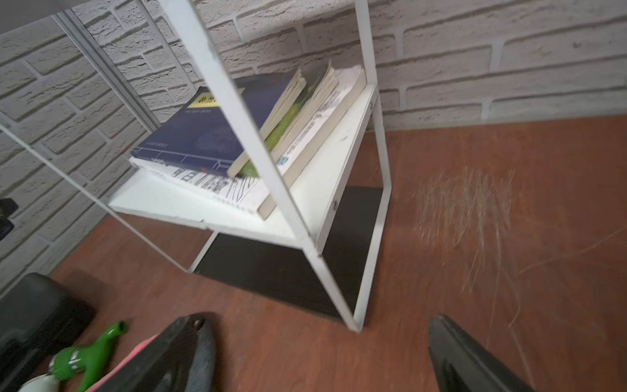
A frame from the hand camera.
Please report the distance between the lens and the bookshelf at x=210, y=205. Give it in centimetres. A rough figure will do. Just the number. 23
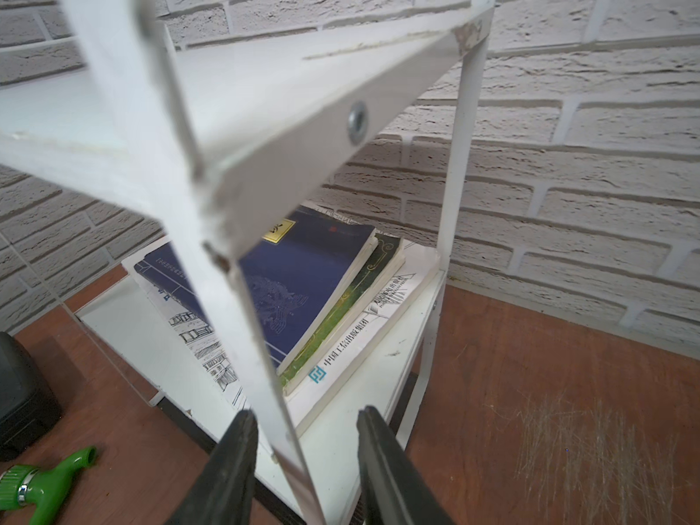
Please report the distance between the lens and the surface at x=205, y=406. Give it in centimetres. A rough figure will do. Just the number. 19
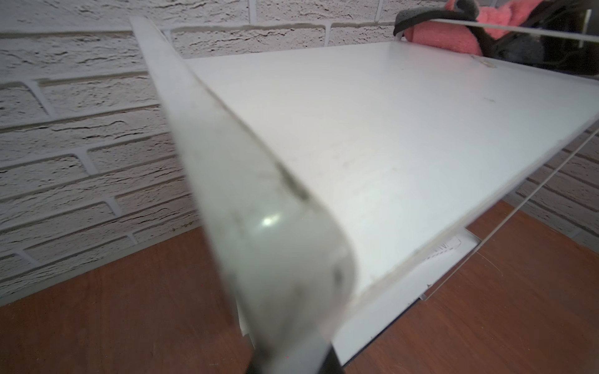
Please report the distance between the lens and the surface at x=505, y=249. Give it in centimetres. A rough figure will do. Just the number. 48
